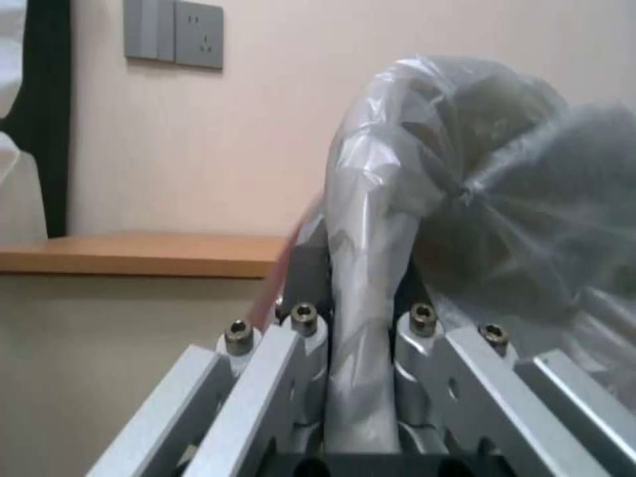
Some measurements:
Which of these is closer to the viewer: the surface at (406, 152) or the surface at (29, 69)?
The surface at (406, 152) is in front.
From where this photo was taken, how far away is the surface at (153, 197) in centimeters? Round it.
Close to 59 centimeters.
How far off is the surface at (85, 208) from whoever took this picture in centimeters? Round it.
It's 57 centimeters away.
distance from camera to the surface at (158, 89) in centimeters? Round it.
About 59 centimeters.
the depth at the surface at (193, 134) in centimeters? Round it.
Maybe 60 centimeters.
